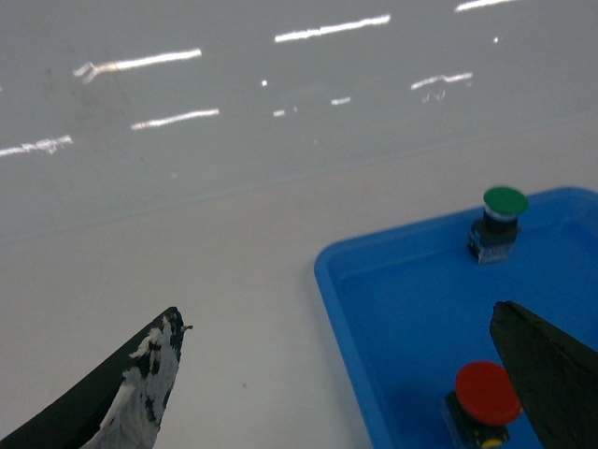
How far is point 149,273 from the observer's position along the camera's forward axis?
42.5 centimetres

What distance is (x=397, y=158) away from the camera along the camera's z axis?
0.55 m

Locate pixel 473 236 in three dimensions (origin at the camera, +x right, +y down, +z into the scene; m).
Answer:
(0.164, 0.002, 0.379)

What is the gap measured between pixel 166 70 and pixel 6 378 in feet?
1.20

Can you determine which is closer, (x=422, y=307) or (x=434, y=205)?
(x=422, y=307)

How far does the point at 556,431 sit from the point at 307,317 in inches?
11.36

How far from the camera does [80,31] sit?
424 mm

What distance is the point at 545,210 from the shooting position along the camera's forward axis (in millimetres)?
407

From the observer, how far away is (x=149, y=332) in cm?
8.4

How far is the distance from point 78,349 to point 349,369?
266 mm

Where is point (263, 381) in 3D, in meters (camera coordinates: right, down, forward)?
(-0.039, 0.125, 0.320)

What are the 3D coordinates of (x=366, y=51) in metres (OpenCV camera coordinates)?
(0.076, -0.241, 0.496)

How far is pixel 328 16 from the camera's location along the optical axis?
1.543ft

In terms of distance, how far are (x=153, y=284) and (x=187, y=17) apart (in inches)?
12.30

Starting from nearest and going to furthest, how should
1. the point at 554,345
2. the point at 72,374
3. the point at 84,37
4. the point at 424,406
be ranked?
the point at 554,345
the point at 424,406
the point at 72,374
the point at 84,37

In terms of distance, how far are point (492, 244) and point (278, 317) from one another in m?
0.22

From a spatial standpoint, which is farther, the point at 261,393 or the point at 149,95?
the point at 149,95

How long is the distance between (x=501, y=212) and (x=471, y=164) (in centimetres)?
20.6

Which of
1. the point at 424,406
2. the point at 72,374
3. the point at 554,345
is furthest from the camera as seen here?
the point at 72,374

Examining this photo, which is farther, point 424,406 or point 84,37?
point 84,37

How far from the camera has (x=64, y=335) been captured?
375 millimetres

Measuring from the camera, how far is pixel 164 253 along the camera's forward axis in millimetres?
446

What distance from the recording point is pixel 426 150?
1.823 ft
